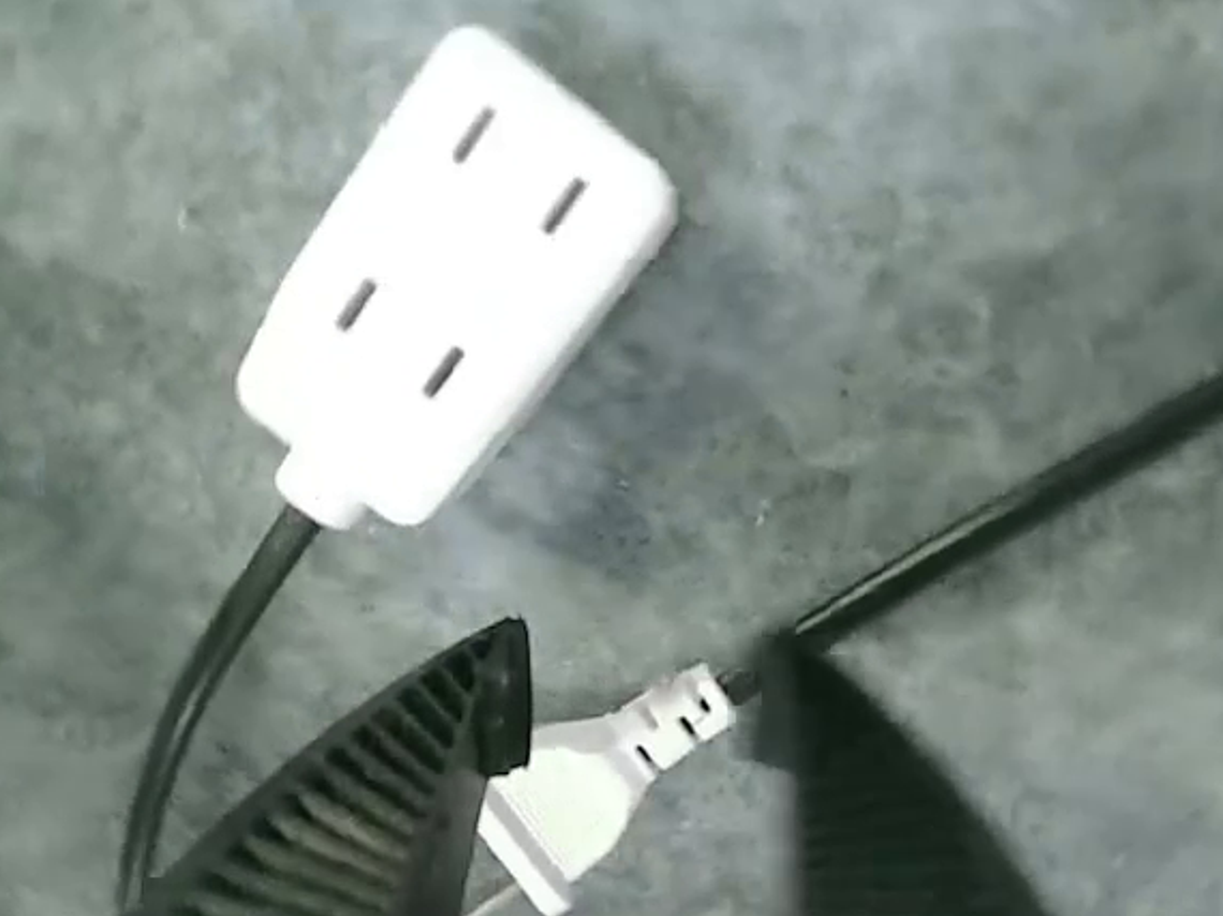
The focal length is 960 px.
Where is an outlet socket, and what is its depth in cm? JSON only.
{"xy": [458, 275], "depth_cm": 10.4}
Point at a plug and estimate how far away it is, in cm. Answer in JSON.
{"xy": [571, 796], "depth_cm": 13.3}
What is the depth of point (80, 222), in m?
0.128
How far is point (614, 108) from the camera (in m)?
0.117
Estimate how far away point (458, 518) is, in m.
0.133
